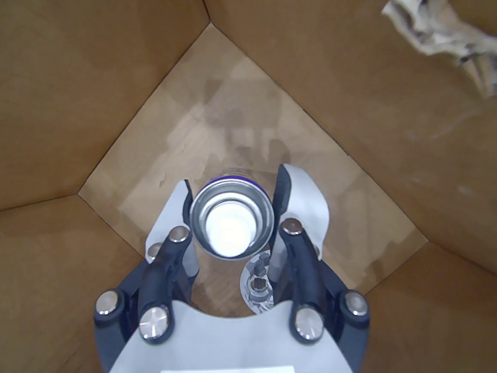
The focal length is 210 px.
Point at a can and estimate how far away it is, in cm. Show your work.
Position in the image: (231, 212)
Opposite edges: (207, 183), (257, 252)
Size in the image = √((257 - 207)² + (252 - 183)²) = 85 px
True size ≈ 3.9 cm
Distance from the camera = focal length · true size / size in the image = 210 · 3.9 / 85 = 9.6 cm
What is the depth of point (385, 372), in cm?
12.8
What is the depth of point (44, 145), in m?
0.137
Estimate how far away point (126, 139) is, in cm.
20.4
